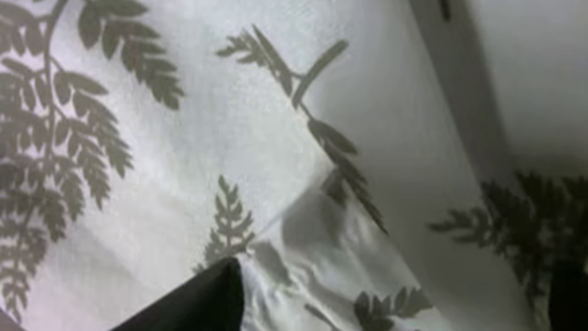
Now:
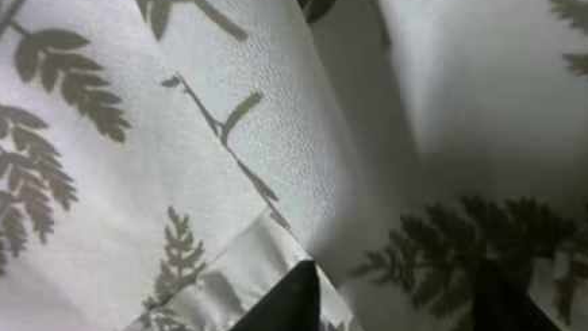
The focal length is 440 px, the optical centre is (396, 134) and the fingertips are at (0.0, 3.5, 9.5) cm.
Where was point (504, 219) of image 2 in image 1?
[561, 197]
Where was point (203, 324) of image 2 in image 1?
[251, 293]
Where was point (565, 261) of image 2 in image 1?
out of view
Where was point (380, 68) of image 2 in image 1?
[442, 40]
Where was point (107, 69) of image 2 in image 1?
[164, 37]
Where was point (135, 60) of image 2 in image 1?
[191, 29]
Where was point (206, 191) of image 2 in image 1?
[255, 162]
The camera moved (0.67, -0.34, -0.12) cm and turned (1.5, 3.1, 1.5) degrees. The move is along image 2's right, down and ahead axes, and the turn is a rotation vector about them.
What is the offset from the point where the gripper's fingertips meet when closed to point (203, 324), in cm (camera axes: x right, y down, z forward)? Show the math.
Same point in image 1: (251, 293)
Lens distortion: small
With the camera's turn undone = (251, 293) rotated by (-1.5, -3.1, -1.5) degrees = (227, 314)
Disparity in x = 227 − 203 = 24 px
Pixels from centre = 227 − 396 = -169 px
Depth = (focal length × move right − pixels from centre × move ahead) ÷ disparity = (440 × 0.67 − (-169) × (-0.12)) ÷ 24 = (294.8 − 20.28) ÷ 24 = 274.52 ÷ 24 = 11.4 cm
Right of the camera = (x − centre x) × depth ÷ focal length = (203 − 396) × 11.4 ÷ 440 = -5.0 cm
Down from the camera = (y − centre y) × depth ÷ focal length = (324 − 134) × 11.4 ÷ 440 = 4.9 cm
From the fingertips = (right, down, depth) − fingertips = (-5.0, 4.9, 11.4) − (0.0, 3.5, 9.5) = (-5.0, 1.4, 1.9) cm
Between the fingers? no
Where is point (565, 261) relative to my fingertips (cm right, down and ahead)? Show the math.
Same point in image 1: out of view, so can't triangulate
Depth ≈ 10.5 cm
Right of the camera = (x − centre x) × depth ÷ focal length = (565 − 396) × 10.5 ÷ 440 = 4.0 cm
Down from the camera = (y − centre y) × depth ÷ focal length = (261 − 134) × 10.5 ÷ 440 = 3.0 cm
From the fingertips = (right, down, depth) − fingertips = (4.0, 3.0, 10.5) − (0.0, 3.5, 9.5) = (4.0, -0.5, 1.0) cm
Between the fingers? maybe
